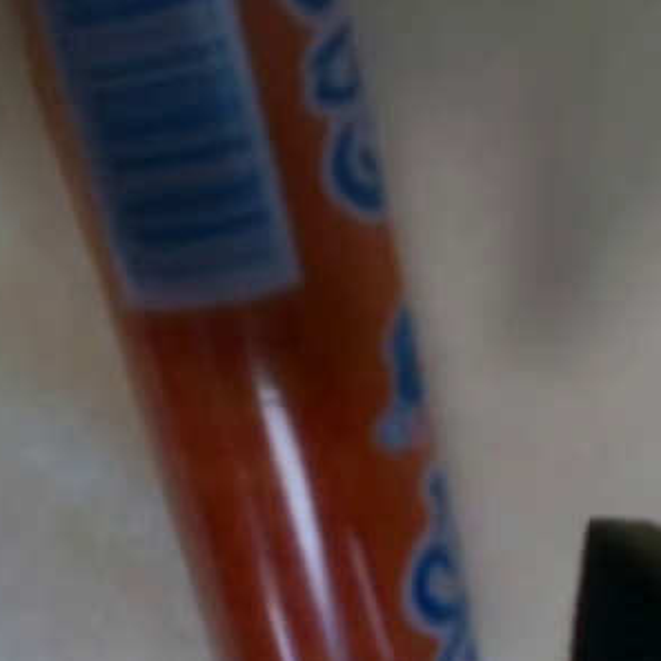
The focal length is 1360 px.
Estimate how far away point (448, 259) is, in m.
0.14
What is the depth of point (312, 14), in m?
0.11
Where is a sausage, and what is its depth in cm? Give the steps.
Location: (243, 346)
Edge pixels: (115, 326), (394, 256)
Span in pixels = sqrt((394 - 115)^2 + (326 - 256)^2) = 288 px
Actual span ≈ 2.7 cm
Depth = focal length * actual span / span in pixels = 1360 * 2.7 / 288 = 12.8 cm
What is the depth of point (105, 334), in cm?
14.9
